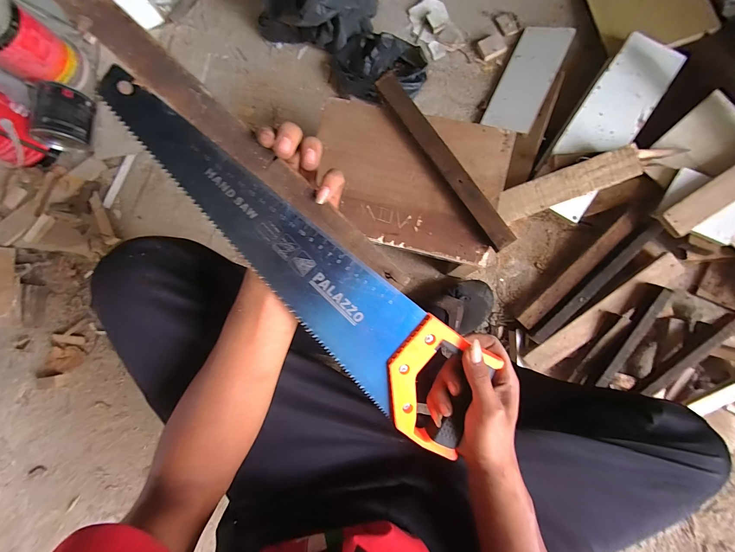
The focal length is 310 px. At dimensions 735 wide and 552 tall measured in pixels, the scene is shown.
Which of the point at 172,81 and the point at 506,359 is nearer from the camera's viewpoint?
the point at 172,81

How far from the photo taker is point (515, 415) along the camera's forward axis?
1.002ft

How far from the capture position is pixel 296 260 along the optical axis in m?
0.264

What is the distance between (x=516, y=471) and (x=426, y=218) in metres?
0.345

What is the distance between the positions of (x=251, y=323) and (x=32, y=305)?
3.061 ft

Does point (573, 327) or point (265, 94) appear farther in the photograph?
point (265, 94)

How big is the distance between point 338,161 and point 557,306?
52.3cm

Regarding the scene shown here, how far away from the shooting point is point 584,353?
0.652 m

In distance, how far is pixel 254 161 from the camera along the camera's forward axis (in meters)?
0.240

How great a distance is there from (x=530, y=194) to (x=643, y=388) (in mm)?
455

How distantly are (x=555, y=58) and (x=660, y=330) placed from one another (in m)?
0.621

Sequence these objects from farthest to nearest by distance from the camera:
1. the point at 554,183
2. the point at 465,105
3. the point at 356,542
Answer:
the point at 465,105
the point at 554,183
the point at 356,542

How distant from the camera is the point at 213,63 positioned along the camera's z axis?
80.8cm

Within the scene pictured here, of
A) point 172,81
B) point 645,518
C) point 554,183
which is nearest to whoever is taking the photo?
point 172,81

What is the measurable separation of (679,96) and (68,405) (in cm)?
156.3

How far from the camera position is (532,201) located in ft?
2.070

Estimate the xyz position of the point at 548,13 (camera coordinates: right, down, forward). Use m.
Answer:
(0.423, -0.612, 0.725)

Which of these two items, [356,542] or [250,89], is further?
[250,89]

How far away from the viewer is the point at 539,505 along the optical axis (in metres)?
0.402

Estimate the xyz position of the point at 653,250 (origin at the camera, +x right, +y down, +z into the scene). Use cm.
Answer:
(56.9, -5.1, 61.8)

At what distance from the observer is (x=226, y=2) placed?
806 mm

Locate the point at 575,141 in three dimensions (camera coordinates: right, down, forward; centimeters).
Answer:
(42.6, -27.6, 63.9)

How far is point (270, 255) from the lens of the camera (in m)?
0.259
